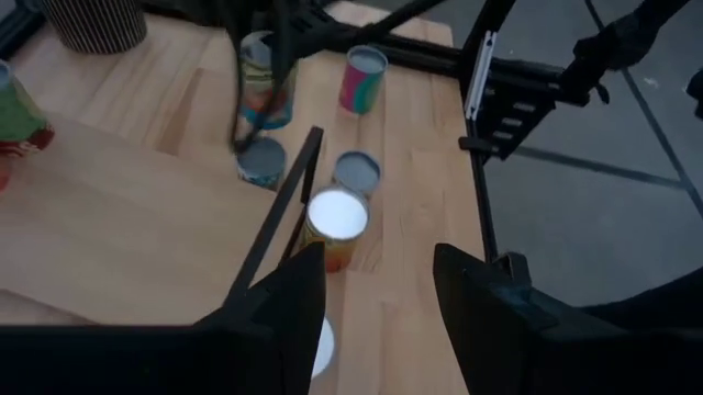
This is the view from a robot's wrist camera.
[request] How far does pixel (416, 142) lie from the point of view of this shot?
[reply] About 602mm.
[request] In this picture, how far from the camera is pixel (336, 210)?
[reply] Close to 385mm.
[request] If I'm looking through this camera, how far away is pixel (421, 66)?
[reply] I'd say 706mm.
[request] Report the depth value at pixel (646, 115).
[reply] 2392mm, roughly.
[request] Between pixel (123, 222) and pixel (404, 271), which is nearer the lens?
[reply] Pixel (123, 222) is closer.
[request] What distance is there between pixel (404, 271) and pixel (121, 83)?
[reply] Just about 504mm.
[request] how far away is pixel (121, 83) from the camera in this shot
[reply] Estimated at 534mm.
